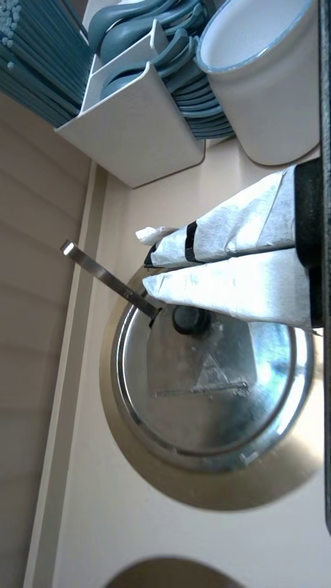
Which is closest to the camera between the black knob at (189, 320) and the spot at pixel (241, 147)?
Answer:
The black knob at (189, 320) is nearer.
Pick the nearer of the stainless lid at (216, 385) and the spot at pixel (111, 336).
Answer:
The stainless lid at (216, 385) is in front.
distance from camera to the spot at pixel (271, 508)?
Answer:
The camera is 24.6 centimeters from the spot at pixel (271, 508).
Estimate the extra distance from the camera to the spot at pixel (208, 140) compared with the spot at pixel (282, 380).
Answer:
By about 17.3 centimeters.
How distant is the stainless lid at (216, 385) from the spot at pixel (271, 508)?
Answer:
Roughly 10.9 centimeters.
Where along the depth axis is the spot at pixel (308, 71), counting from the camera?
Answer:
About 25.4 centimeters.
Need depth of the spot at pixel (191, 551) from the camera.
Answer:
The camera is 26.4 centimeters from the spot at pixel (191, 551).
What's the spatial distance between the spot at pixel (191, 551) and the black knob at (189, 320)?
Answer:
Roughly 21.2 centimeters.
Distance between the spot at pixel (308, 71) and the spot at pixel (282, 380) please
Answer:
My estimate is 27.2 centimeters.
